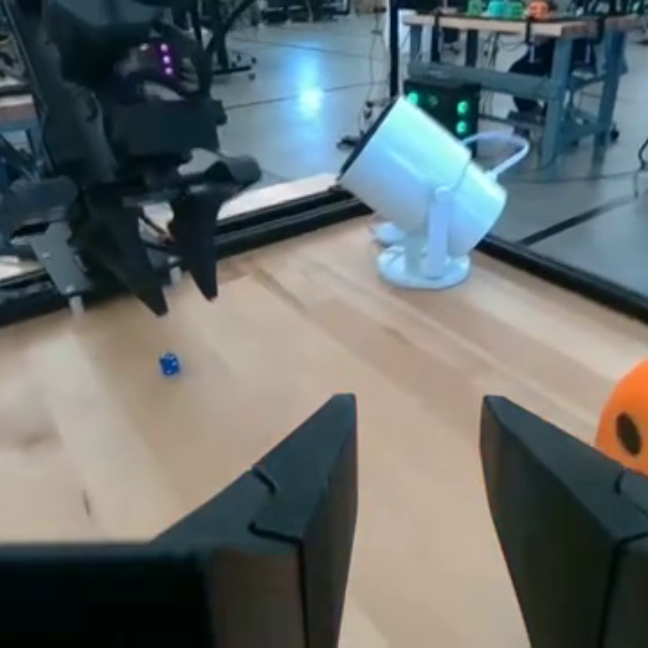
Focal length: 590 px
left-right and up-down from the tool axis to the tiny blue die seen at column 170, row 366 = Left 7.3 inches, down 6.3 inches
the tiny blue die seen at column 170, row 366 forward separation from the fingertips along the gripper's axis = 14.2 inches
